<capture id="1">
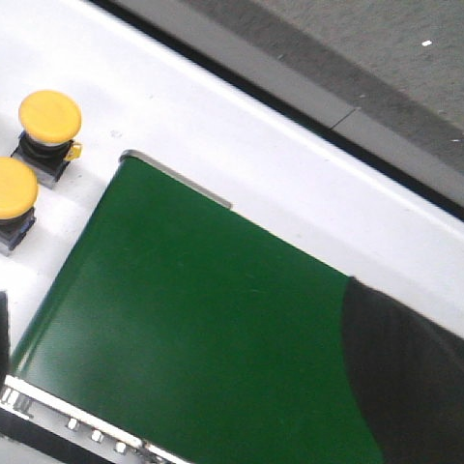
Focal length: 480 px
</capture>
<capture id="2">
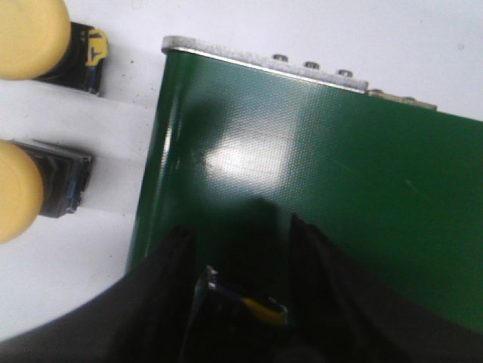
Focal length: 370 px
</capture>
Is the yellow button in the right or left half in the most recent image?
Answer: Left.
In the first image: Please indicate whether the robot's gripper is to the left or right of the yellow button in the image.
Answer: Right.
